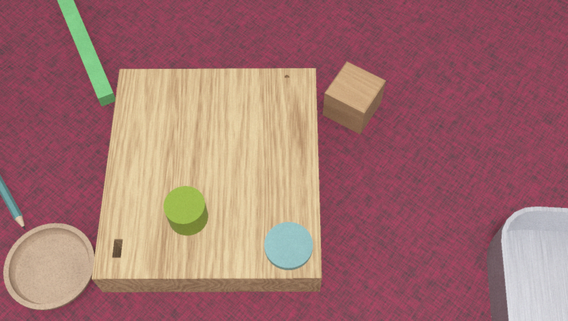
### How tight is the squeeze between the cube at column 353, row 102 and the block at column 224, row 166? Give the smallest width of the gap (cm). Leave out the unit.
0.8

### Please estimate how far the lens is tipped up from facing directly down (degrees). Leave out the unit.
27

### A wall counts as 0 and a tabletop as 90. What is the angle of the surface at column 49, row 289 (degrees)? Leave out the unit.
90

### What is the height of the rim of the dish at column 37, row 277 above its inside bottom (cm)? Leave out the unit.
0.9

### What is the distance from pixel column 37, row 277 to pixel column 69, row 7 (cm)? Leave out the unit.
30.5

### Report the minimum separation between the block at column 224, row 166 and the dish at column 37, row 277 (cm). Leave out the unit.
0.8

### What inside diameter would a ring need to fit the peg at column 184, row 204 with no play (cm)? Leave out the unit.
3.5

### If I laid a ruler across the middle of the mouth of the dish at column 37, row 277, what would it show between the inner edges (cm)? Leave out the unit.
7.2

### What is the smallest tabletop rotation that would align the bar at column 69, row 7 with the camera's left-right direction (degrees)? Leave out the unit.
64

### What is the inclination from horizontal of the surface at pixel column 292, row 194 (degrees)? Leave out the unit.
0

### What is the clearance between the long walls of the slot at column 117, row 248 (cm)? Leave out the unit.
0.8

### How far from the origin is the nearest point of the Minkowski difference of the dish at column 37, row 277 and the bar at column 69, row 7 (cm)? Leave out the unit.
13.7

